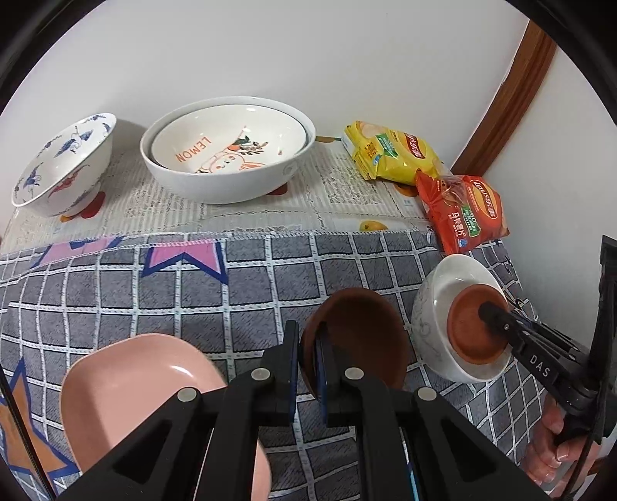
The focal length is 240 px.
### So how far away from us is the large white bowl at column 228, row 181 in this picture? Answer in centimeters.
18.1cm.

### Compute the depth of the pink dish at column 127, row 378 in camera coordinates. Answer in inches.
4.9in.

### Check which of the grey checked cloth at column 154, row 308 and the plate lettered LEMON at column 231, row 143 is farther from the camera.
The plate lettered LEMON.

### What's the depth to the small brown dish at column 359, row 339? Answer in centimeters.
13.4cm.

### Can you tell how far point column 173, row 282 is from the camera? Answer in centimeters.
18.5cm.

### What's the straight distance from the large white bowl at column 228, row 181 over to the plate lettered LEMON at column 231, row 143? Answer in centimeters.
14.7cm.

